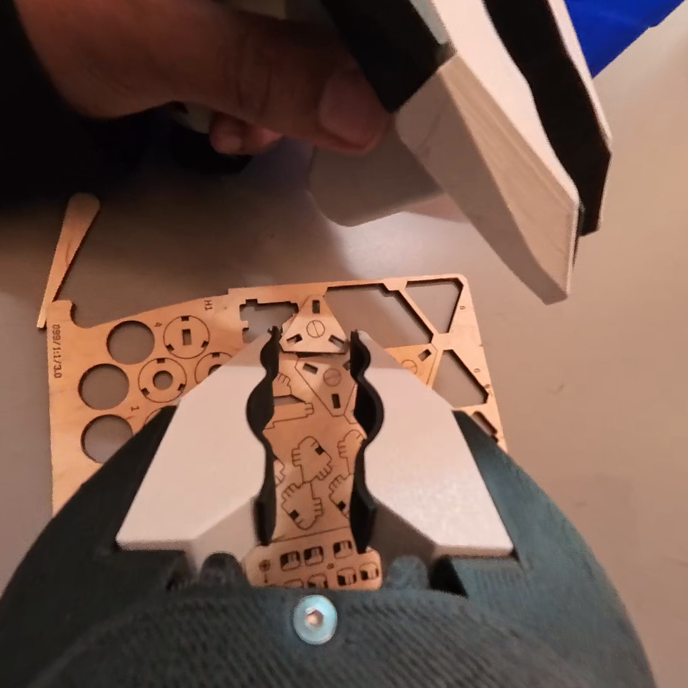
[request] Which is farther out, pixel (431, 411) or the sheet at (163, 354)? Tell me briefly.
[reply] I'd go with the sheet at (163, 354).
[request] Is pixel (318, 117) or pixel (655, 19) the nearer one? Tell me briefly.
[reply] Pixel (318, 117) is closer to the camera.
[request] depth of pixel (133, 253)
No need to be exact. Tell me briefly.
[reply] 0.15 meters from the camera.
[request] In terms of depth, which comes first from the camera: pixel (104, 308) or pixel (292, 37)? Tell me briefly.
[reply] It's pixel (292, 37).
